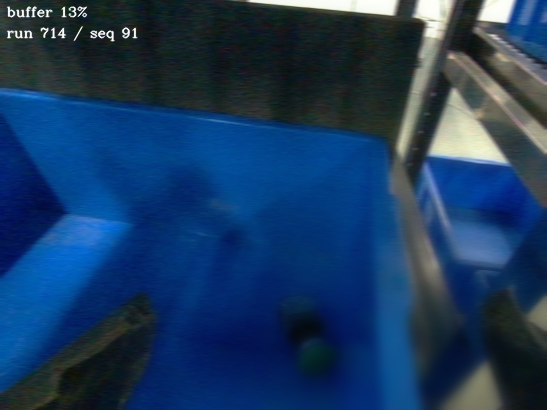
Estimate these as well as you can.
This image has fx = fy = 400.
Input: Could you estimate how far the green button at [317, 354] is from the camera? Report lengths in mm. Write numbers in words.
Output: Three hundred fifty-four millimetres.
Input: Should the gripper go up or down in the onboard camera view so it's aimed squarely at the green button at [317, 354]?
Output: Down.
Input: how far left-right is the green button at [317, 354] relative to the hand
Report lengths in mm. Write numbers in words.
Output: Right: twenty-one millimetres.
